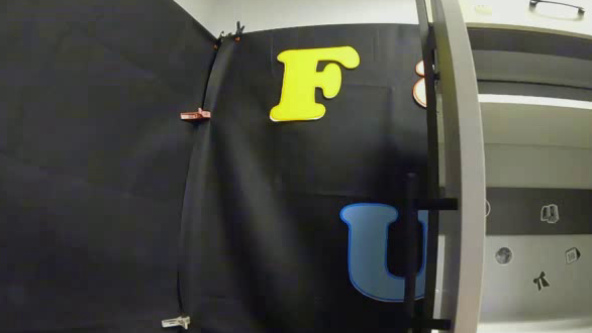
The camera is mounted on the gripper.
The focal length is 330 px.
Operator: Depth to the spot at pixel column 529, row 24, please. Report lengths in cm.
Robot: 41.7 centimetres
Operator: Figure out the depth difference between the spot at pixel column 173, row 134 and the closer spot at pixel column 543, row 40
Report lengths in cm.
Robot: 53.2 centimetres
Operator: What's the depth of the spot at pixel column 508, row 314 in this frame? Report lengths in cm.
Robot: 54.0 centimetres
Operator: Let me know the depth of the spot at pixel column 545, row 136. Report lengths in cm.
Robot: 54.1 centimetres
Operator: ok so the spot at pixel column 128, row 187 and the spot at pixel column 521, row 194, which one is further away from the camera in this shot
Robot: the spot at pixel column 128, row 187
